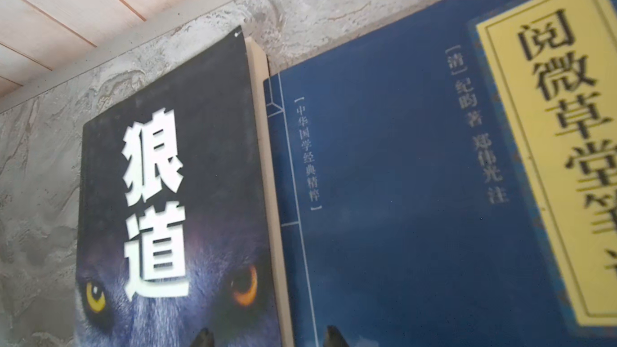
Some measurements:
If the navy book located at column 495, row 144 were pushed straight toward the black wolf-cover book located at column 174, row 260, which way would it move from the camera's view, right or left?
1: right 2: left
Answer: 2
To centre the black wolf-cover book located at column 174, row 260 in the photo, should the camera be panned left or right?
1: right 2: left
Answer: 2
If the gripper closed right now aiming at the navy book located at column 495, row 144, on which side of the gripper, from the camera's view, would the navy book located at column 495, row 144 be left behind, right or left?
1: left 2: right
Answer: 2
